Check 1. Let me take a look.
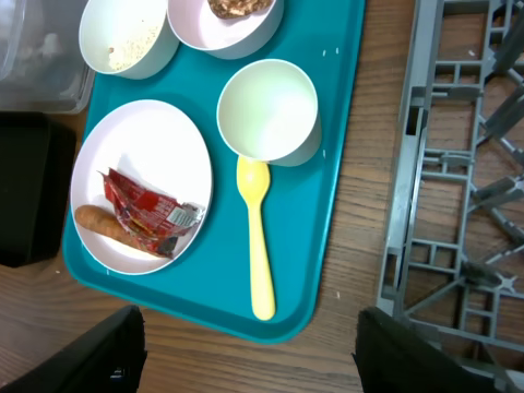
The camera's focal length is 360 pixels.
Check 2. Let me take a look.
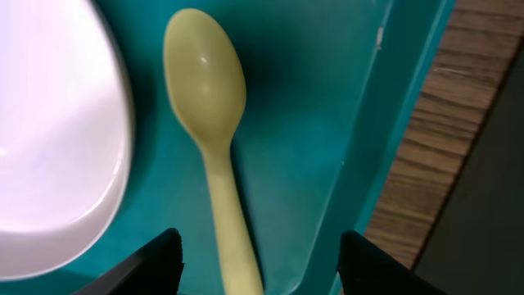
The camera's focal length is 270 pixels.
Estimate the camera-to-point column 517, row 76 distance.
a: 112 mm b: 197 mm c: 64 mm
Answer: a: 112 mm
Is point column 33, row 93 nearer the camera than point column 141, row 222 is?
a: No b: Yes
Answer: b: Yes
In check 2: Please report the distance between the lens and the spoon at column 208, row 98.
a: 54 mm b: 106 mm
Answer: b: 106 mm
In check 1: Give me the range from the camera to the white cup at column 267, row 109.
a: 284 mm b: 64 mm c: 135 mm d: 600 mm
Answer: a: 284 mm
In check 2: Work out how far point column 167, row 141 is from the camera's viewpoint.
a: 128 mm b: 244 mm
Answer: a: 128 mm
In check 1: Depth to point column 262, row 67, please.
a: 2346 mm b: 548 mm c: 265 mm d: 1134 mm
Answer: c: 265 mm
